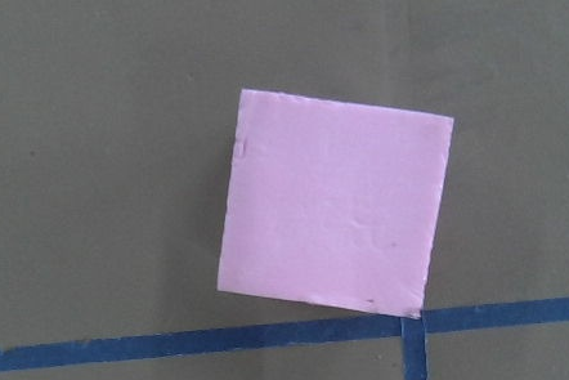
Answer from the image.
[request] I'm curious how wide the pink block at (335, 191) is. Answer in inches. Answer in JSON.
[reply] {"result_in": 2.4}
[request] What's the z-distance of the pink block at (335, 191) from the camera? Answer in inches. Answer in JSON.
[reply] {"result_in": 6.8}
